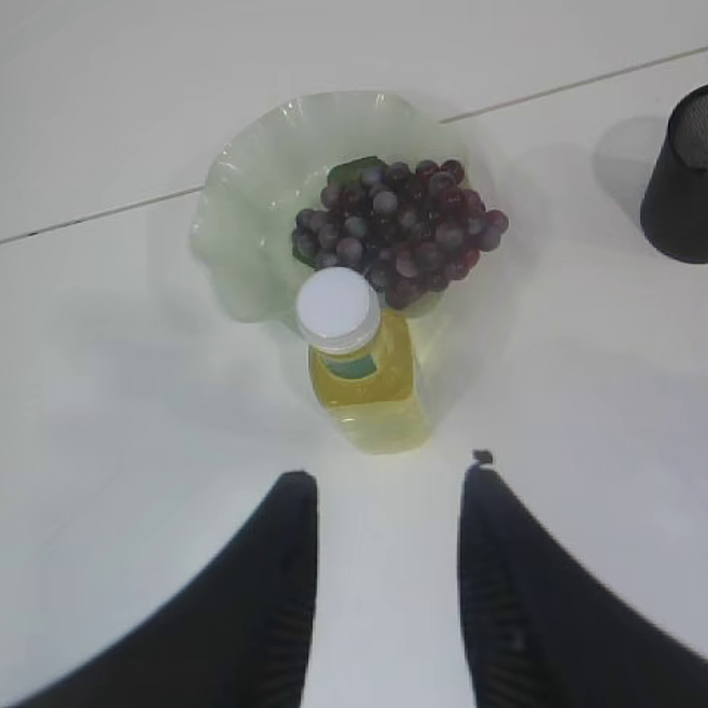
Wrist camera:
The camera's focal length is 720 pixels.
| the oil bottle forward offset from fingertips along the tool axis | 26 cm. |
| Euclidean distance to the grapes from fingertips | 41 cm. |
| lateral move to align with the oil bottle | Left 1 cm. |
